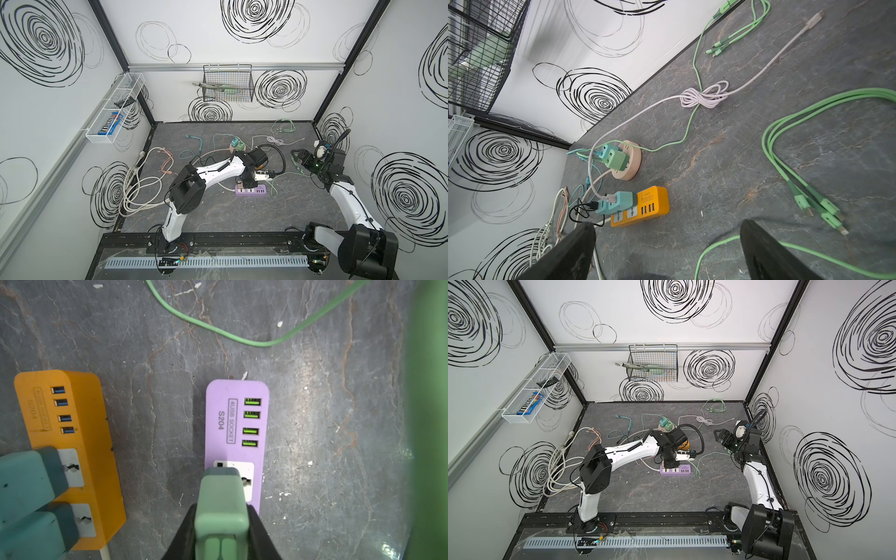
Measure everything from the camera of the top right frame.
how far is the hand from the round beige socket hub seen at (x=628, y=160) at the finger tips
Approximately 31.9 centimetres.
